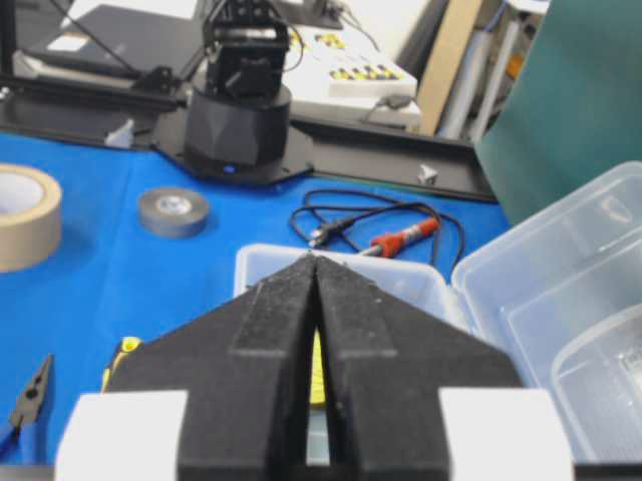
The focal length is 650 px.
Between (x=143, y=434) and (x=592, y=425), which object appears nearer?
(x=143, y=434)

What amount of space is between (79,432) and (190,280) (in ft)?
1.67

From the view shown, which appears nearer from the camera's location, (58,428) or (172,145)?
(58,428)

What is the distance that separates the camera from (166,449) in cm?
7.9

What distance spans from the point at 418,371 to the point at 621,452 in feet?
1.27

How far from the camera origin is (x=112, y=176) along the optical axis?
71.2 centimetres

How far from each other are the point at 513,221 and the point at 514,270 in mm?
233

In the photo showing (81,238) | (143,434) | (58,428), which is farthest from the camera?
(81,238)

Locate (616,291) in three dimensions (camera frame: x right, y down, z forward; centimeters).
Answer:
(21.8, 3.0, 47.4)

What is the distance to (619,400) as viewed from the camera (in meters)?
0.45

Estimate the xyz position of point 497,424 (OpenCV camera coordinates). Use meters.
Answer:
(0.022, 0.022, 0.080)

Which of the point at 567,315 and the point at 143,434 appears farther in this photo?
the point at 567,315

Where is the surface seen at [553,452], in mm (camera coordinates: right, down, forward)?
(29, 25, 79)

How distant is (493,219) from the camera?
2.500 ft

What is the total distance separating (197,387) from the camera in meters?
0.09

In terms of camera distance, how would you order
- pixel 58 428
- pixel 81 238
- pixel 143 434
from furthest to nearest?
1. pixel 81 238
2. pixel 58 428
3. pixel 143 434

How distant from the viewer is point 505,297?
51.8cm

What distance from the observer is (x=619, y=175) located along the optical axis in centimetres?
46.7

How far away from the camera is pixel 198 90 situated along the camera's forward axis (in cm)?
72.6

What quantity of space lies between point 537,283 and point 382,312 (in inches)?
16.84

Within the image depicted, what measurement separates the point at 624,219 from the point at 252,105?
1.337 ft

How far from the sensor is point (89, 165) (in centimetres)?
72.3

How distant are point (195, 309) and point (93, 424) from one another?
0.47m
